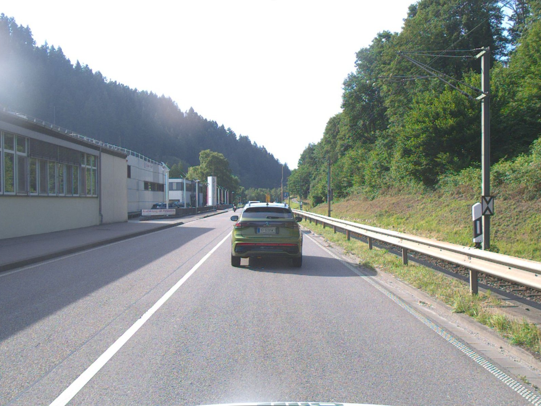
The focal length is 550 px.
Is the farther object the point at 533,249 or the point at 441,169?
the point at 441,169

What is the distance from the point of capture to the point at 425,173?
46.1 metres

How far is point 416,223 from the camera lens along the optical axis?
39017 mm

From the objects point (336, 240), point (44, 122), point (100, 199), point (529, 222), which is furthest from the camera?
point (100, 199)

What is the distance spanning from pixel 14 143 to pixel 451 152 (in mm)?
37421

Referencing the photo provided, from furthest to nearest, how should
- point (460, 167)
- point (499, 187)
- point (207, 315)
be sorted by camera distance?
point (460, 167) > point (499, 187) > point (207, 315)

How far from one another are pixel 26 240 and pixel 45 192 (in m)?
4.54

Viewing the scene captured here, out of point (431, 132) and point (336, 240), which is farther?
point (431, 132)

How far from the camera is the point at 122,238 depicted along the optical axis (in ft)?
70.9

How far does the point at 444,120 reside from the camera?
144ft

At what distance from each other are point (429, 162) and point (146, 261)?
35114 mm

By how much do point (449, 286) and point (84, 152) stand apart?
22381mm

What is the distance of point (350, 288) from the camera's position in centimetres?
988

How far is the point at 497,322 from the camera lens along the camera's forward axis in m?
6.48

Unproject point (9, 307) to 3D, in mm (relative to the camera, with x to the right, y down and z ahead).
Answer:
(-3715, 1418, 7799)

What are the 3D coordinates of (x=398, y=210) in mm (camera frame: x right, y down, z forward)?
(10932, 621, 46749)

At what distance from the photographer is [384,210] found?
48630 millimetres

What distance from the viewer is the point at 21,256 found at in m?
13.4

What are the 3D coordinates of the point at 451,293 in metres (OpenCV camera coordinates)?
(2.88, 1.37, 8.69)

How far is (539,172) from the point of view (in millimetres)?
28252

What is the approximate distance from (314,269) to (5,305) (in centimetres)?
693

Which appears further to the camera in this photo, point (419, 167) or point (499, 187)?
point (419, 167)

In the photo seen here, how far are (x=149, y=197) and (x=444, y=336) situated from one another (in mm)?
73089
